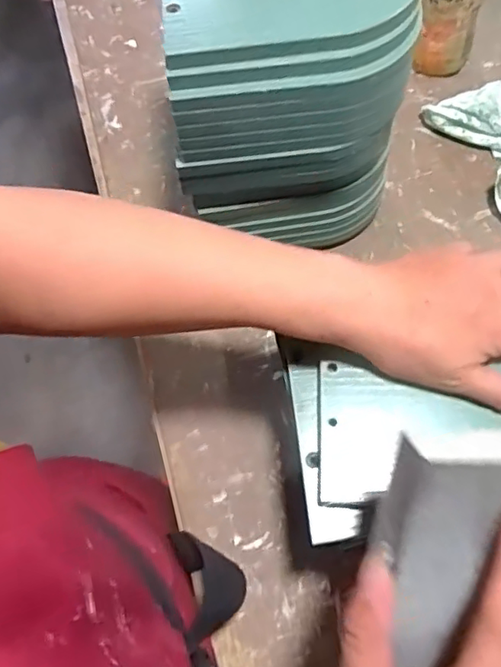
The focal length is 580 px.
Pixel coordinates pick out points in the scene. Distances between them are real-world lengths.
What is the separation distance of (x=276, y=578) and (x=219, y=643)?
5.4 cm

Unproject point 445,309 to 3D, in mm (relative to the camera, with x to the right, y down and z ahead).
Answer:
(110, -15, 318)

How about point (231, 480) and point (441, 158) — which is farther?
point (441, 158)

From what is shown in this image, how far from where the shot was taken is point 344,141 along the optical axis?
394mm

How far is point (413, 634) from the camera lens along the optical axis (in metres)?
0.249

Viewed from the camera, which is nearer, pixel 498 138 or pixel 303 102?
pixel 303 102

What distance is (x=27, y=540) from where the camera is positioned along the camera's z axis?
0.792 feet

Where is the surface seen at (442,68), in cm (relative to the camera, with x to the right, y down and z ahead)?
(21.5, -29.5, 59.7)

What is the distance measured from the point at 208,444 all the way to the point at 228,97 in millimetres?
264

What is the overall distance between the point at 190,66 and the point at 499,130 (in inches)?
14.08

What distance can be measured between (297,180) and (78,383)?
1.197m

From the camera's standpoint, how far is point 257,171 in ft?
1.359

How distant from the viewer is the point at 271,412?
48.5 cm

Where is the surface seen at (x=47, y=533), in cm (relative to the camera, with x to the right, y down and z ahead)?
(-7.8, 7.6, 25.2)

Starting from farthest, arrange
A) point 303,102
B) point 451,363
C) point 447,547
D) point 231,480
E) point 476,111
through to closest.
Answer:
1. point 476,111
2. point 231,480
3. point 303,102
4. point 451,363
5. point 447,547

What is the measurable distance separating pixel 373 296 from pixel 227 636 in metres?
0.262

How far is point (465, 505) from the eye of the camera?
0.232 m

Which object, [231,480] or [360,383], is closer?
[360,383]

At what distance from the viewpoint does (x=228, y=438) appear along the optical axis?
18.85 inches

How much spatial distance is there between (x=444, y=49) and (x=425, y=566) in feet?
1.747

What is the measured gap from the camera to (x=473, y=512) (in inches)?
9.21

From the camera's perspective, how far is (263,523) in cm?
45.1

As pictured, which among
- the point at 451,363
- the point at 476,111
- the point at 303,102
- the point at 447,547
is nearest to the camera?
the point at 447,547
